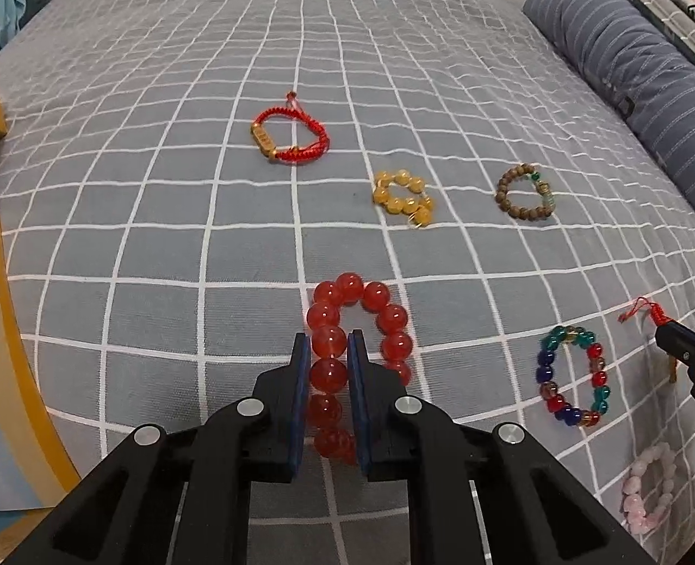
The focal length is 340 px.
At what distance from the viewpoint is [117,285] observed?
0.465ft

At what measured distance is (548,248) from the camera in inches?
8.09

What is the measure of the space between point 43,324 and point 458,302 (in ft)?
0.73

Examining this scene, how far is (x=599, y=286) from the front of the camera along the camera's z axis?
0.648 feet

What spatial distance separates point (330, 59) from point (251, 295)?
12.15 inches

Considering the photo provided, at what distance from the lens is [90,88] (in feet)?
0.81

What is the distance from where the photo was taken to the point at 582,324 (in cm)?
17.8

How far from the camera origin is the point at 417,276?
0.17 metres

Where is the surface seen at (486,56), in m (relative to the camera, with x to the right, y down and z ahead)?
(0.246, -0.380, 0.442)

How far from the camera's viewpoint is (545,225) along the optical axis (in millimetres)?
218

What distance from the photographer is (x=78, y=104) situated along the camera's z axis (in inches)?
8.96

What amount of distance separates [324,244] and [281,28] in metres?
0.40

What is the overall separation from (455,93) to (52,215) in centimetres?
39.6

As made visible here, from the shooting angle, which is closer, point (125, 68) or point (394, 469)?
point (394, 469)

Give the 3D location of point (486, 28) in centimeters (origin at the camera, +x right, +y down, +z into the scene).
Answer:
(33.6, -57.7, 55.7)

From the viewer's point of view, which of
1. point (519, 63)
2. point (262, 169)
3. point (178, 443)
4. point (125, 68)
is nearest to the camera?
point (178, 443)

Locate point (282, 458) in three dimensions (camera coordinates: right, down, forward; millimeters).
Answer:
(-13, 37, 63)

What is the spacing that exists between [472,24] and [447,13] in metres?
0.06

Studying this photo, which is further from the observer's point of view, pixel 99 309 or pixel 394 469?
pixel 99 309

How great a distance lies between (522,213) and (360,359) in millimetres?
183

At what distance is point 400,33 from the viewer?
0.42 m

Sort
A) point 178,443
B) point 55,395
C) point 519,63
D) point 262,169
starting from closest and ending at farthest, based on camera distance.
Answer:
point 178,443 → point 55,395 → point 262,169 → point 519,63

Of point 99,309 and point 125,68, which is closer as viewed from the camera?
point 99,309
